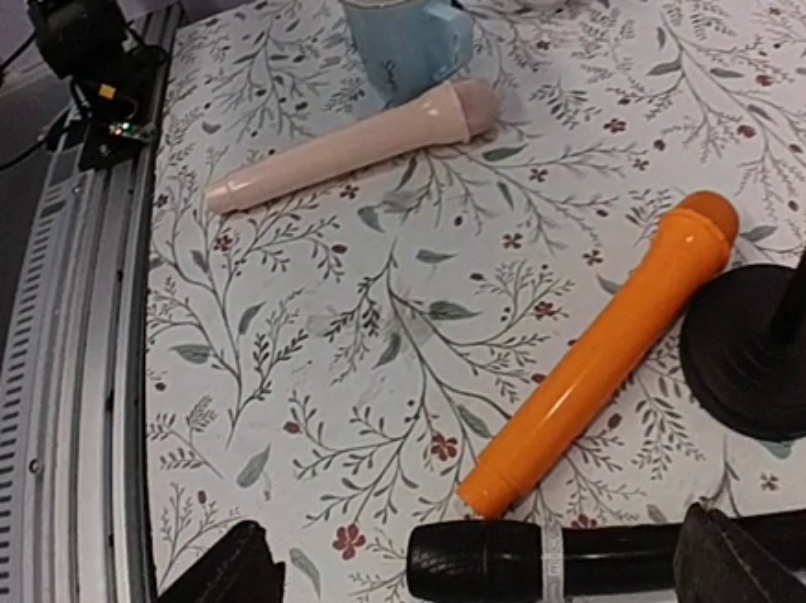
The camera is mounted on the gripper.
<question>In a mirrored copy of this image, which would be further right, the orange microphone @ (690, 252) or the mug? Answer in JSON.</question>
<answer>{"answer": "the mug"}</answer>
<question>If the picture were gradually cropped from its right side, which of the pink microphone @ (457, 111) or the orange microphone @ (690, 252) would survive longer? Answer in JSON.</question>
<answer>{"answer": "the pink microphone"}</answer>
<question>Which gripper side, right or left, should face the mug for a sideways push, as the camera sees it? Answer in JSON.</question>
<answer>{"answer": "left"}</answer>
